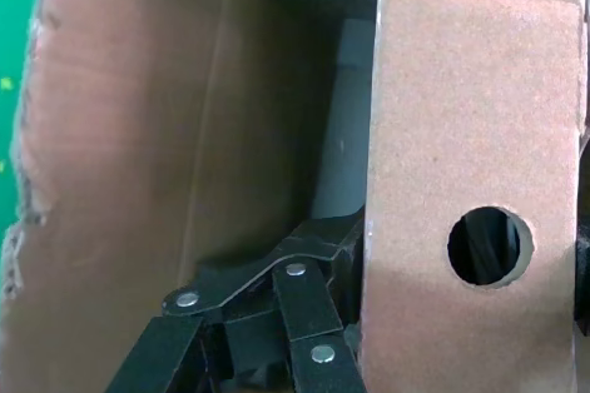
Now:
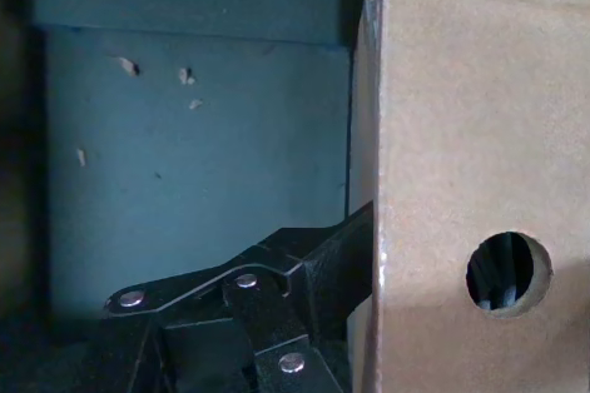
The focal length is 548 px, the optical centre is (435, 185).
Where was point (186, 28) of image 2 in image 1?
hidden
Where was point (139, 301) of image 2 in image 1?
on the gripper
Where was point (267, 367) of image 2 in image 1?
on the gripper
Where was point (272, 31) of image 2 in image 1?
hidden
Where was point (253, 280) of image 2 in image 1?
on the gripper
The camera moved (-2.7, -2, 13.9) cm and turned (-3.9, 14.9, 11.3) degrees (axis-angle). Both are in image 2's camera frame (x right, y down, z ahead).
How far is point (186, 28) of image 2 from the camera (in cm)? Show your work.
In image 1: hidden, so can't triangulate
Estimated depth ≈ 30.1 cm
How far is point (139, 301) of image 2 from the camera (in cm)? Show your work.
In image 1: it moves with the camera, so can't triangulate
Estimated depth ≈ 10.1 cm
